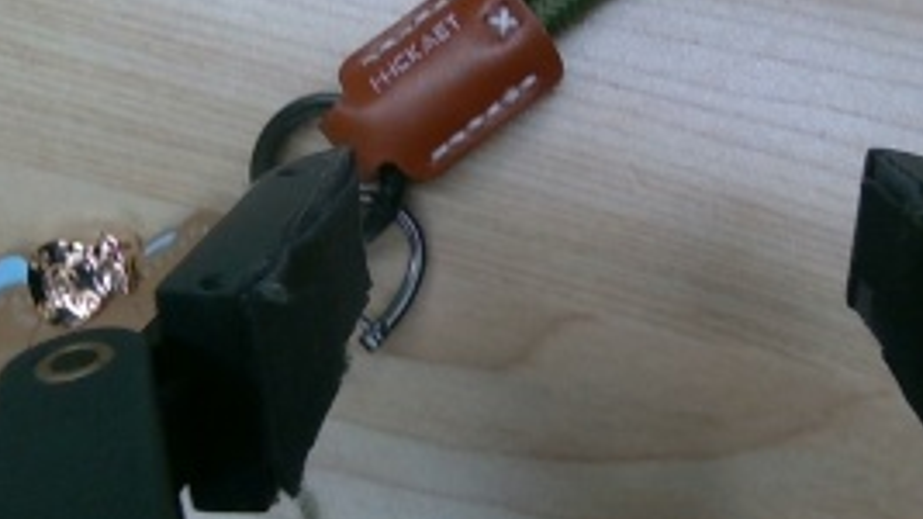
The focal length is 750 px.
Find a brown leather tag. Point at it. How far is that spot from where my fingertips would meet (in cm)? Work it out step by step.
Where the fingertips would meet: pixel (607, 199), depth ≈ 11.2 cm
Brown leather tag: pixel (454, 70), depth ≈ 12.2 cm
Ahead = object depth - fingertip depth = 12.2 - 11.2 = 1.0 cm
Right of the fingertips ≈ -2.4 cm
Down from the fingertips ≈ -2.0 cm
Total distance = sqrt(ahead^2 + right^2 + down^2) = sqrt(1.0^2 + (-2.4)^2 + (-2.0)^2) = 3.3 cm
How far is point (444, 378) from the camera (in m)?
0.13
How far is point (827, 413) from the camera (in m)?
0.13
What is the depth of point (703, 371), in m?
0.13
